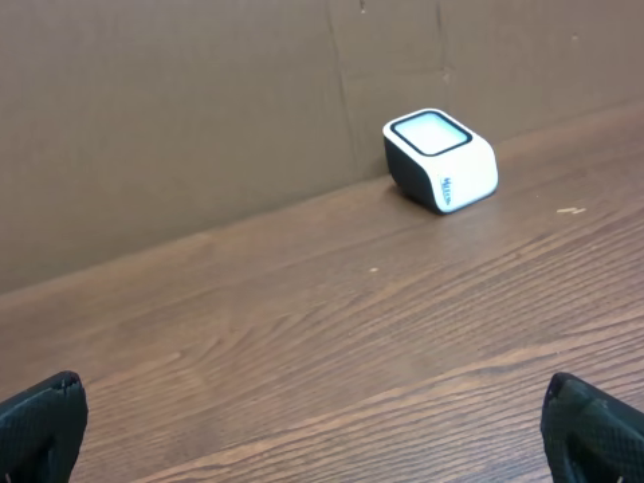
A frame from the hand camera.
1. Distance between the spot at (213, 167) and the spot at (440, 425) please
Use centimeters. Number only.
45.9
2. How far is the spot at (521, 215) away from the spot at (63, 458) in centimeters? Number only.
46.9
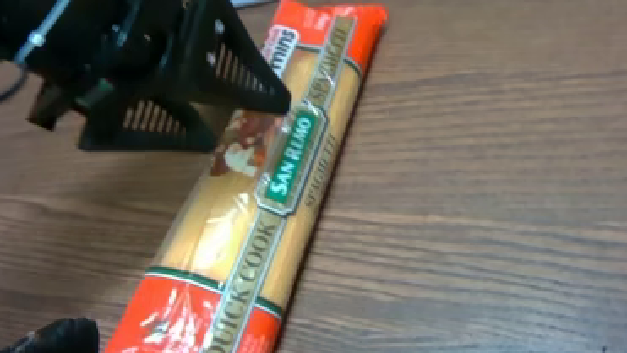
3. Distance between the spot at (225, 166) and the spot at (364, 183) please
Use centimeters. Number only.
8.7
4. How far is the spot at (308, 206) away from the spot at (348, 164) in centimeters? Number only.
5.0
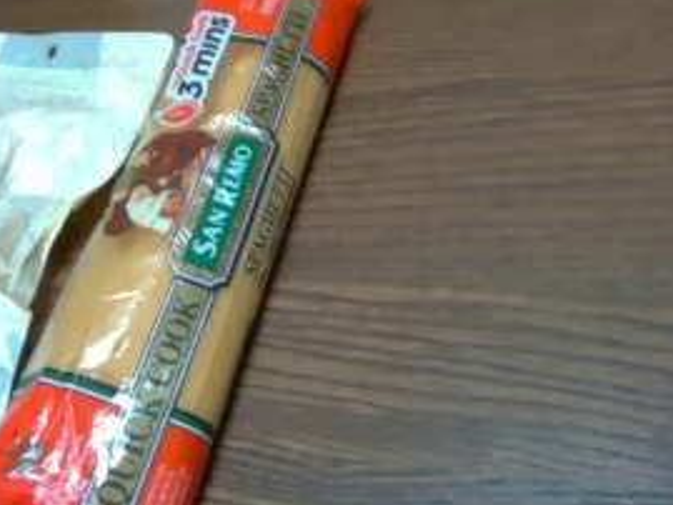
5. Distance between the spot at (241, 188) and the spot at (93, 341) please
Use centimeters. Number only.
8.5
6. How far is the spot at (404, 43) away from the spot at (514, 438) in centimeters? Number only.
21.7
